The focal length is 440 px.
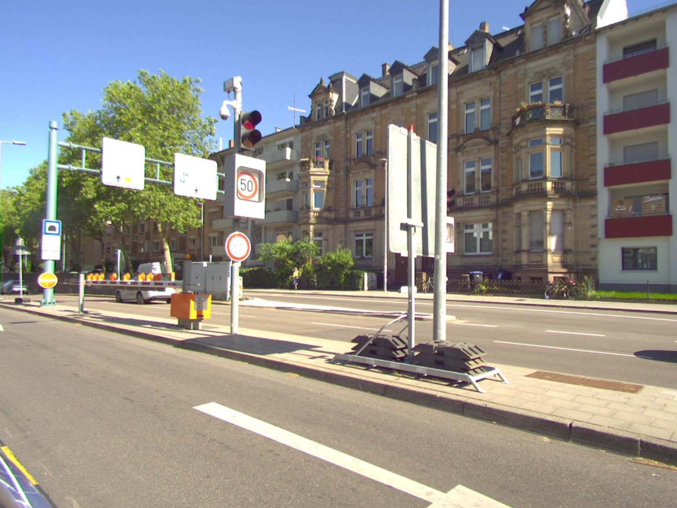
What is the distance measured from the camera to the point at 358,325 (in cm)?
1344

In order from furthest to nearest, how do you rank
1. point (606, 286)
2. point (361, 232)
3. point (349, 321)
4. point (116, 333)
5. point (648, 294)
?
point (361, 232), point (606, 286), point (648, 294), point (349, 321), point (116, 333)

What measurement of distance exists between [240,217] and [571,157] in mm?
33115

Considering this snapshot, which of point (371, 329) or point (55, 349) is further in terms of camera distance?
point (371, 329)

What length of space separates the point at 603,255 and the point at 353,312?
1466 centimetres

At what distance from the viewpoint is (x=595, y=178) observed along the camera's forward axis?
23346 millimetres

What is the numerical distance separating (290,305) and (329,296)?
6599 mm

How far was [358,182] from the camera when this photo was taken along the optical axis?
36.3m

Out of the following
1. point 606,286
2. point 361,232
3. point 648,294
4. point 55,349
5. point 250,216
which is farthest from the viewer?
point 250,216

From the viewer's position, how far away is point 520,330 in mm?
12371

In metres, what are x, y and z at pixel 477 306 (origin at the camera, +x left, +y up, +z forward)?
(-6.65, -2.44, 20.80)

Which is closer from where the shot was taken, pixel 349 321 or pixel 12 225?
pixel 349 321

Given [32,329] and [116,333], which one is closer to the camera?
[116,333]

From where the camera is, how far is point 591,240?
76.6 ft

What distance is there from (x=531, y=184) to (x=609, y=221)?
4.39 metres

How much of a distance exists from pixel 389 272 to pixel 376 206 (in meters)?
5.22

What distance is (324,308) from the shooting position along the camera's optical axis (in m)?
20.2

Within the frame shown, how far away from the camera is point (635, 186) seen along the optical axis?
2277 centimetres

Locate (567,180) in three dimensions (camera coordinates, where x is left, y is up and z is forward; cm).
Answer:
(-1247, 388, 2342)

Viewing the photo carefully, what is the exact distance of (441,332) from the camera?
38.8 feet

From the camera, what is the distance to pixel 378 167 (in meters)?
34.2

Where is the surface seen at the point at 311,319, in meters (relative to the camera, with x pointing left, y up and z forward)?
(0.94, -2.26, 15.65)

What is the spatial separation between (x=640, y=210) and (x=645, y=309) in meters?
8.70
